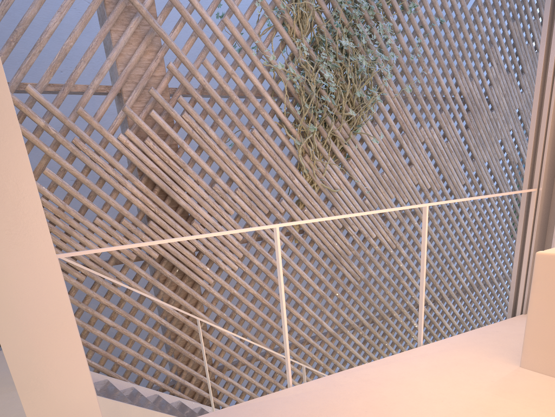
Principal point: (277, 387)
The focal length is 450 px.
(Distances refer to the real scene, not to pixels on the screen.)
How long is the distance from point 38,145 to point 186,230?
793 millimetres

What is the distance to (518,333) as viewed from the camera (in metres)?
1.67

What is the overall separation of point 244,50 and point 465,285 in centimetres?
272

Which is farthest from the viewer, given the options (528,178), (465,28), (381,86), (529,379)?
(465,28)

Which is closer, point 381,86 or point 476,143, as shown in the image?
point 381,86

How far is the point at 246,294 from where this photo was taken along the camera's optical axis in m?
2.85

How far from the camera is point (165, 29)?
3.39 meters

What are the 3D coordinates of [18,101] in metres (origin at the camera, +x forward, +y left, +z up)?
(1.88, 1.09, 1.21)

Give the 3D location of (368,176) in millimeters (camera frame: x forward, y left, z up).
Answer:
(3079, -627, 1457)

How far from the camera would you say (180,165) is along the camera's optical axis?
234cm

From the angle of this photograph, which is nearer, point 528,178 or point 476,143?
point 528,178

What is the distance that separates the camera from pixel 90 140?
6.79 ft

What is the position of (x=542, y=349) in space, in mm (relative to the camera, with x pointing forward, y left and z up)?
(1315, -781, 112)

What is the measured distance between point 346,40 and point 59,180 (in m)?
1.92

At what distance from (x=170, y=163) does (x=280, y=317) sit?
44.5 inches

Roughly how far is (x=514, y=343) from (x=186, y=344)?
1.81 meters

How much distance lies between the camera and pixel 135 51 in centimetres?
215

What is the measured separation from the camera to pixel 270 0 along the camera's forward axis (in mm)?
3677

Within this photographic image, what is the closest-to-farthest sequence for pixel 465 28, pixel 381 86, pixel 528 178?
pixel 528 178
pixel 381 86
pixel 465 28

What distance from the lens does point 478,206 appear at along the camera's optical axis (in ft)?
12.8

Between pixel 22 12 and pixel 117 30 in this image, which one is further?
pixel 22 12

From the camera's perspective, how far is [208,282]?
8.59 ft

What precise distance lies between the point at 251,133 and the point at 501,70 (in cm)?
245
